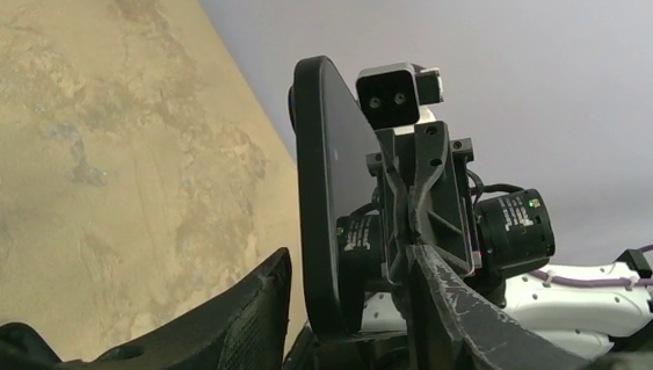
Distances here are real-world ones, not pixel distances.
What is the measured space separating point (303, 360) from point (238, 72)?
1.344 ft

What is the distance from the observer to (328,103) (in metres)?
0.122

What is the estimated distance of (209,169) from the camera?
0.561 m

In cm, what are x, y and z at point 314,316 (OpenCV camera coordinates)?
(-0.2, 2.8, 11.0)

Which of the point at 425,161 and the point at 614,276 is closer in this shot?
the point at 425,161

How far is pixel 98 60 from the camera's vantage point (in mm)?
488

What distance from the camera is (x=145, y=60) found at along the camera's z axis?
551mm

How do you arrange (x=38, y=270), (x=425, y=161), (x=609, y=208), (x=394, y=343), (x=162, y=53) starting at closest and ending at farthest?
(x=425, y=161) < (x=38, y=270) < (x=394, y=343) < (x=162, y=53) < (x=609, y=208)

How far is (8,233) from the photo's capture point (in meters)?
0.343

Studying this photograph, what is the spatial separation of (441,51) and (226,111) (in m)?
0.308

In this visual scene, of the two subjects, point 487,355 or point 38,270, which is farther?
point 38,270

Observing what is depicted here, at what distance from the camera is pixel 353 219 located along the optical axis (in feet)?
0.452

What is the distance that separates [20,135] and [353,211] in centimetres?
33.6

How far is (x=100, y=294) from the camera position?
0.379m

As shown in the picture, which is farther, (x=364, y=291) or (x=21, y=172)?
(x=21, y=172)

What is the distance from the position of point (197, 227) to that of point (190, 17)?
1.054ft

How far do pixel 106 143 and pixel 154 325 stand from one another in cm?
16.1

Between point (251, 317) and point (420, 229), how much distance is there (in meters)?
0.144

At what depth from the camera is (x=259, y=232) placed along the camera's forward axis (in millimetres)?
588

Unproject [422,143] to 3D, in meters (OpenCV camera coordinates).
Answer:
(0.061, -0.026, 0.310)

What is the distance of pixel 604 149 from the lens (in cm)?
66.6

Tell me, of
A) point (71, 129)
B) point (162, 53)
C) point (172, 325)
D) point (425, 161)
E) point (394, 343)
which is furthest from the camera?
point (162, 53)

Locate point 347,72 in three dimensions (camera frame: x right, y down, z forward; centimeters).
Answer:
(3.3, -16.8, 74.0)
